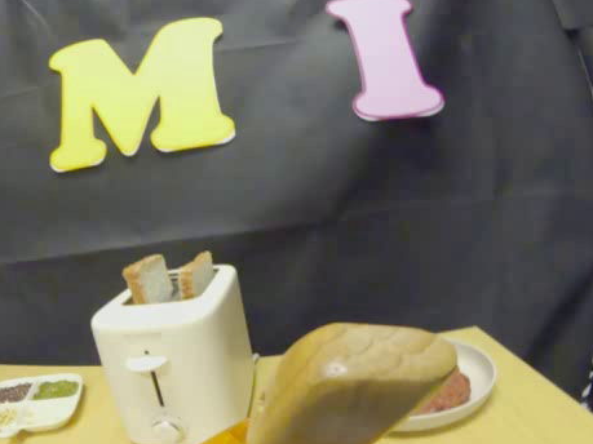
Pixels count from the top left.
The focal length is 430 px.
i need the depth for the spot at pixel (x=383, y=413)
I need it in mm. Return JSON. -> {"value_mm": 73}
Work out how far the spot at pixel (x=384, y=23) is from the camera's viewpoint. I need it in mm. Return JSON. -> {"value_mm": 685}
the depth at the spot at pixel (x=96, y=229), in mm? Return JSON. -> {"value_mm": 677}
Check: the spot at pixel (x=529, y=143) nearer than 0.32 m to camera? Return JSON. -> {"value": false}
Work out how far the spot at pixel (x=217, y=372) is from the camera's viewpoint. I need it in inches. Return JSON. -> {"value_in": 13.4}
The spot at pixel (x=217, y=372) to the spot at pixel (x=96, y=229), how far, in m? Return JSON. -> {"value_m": 0.462}
